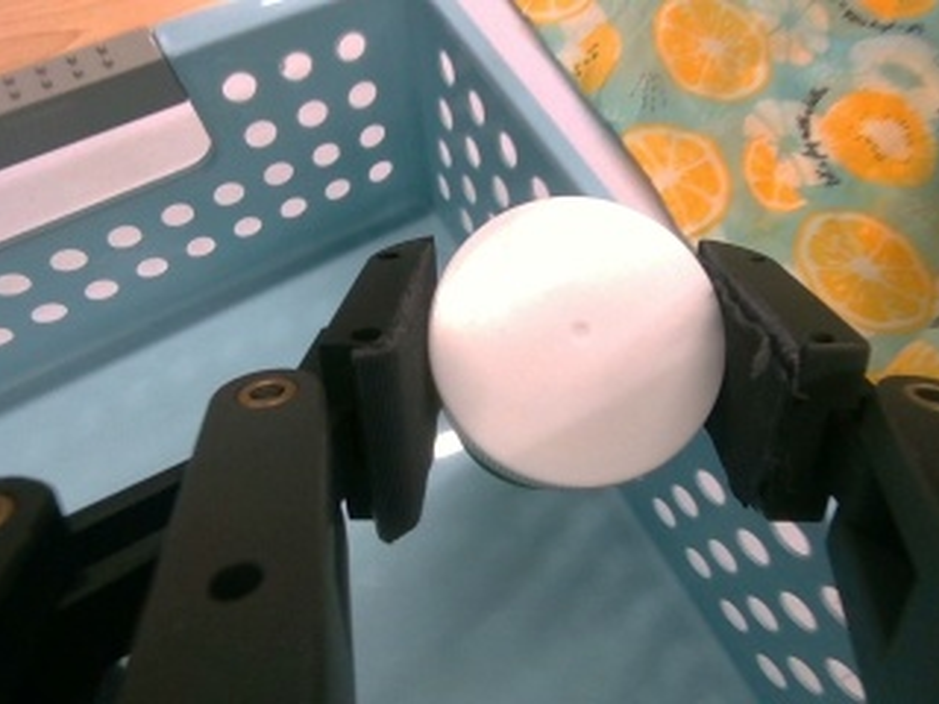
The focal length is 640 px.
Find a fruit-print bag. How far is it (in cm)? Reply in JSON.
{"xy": [896, 139], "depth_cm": 25.1}
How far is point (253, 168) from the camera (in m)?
0.177
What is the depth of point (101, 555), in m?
0.063
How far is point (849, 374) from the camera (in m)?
0.067
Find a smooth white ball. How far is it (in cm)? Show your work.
Location: (576, 315)
Edges: (432, 341), (723, 341)
Size in pixels = 723 - 432 = 291 px
Real size ≈ 3.7 cm
Distance from the camera = focal length × real size / size in pixels = 640 × 3.7 / 291 = 8.1 cm
